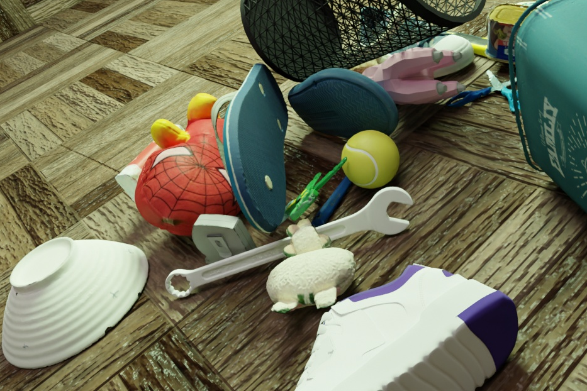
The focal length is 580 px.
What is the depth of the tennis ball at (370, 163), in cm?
64.5
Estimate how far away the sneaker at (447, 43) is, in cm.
86.3
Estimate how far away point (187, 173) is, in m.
0.667
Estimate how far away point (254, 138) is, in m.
0.618
